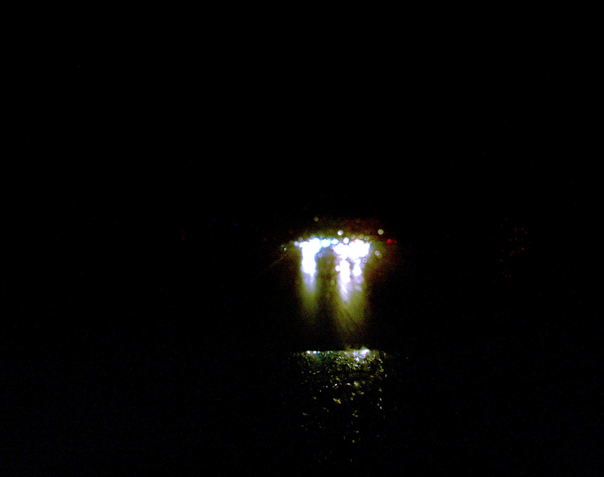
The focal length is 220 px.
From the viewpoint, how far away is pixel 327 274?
34.0ft

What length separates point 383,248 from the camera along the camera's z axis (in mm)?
28896

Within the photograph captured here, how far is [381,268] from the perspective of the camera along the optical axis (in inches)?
508

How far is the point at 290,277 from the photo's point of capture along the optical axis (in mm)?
9541

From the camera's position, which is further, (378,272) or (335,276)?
(378,272)

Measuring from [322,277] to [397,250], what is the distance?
58.4 feet

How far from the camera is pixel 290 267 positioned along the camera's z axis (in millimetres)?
13383

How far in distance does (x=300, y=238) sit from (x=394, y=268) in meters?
66.8

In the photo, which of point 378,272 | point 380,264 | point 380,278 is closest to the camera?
point 380,278

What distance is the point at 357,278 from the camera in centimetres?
916

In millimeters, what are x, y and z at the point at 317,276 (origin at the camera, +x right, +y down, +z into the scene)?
(697, 1690, 9547)

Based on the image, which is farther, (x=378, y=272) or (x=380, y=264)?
(x=380, y=264)

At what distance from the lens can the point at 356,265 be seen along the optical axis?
1425cm

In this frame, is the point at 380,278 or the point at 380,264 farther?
the point at 380,264

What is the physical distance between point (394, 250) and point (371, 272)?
1590 cm

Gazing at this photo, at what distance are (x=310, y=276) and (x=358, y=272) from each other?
3071 millimetres

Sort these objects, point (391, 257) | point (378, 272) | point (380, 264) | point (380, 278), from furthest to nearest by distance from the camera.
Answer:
point (391, 257)
point (380, 264)
point (378, 272)
point (380, 278)

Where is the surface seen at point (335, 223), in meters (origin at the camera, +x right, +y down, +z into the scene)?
(0.41, -0.19, 2.70)

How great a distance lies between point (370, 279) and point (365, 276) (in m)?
0.77

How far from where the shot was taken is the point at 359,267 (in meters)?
13.1

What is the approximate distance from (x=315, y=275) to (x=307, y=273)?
2.16ft

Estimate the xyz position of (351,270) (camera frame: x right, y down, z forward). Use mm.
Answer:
(2707, 1760, 11811)

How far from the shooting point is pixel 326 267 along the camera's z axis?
12.8 m
